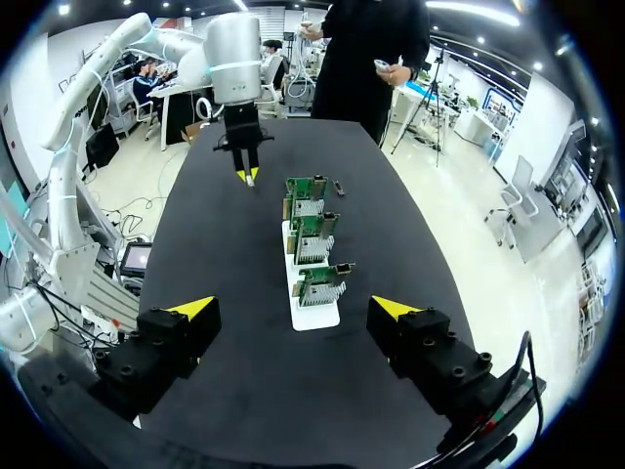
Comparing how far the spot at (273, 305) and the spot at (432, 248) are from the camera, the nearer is the spot at (273, 305).
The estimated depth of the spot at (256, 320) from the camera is thirty-two centimetres.
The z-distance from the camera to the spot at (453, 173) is two hundred twelve centimetres.
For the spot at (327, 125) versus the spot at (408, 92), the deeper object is the spot at (408, 92).
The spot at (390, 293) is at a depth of thirty-five centimetres.
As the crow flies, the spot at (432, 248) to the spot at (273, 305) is thirty-eight centimetres.
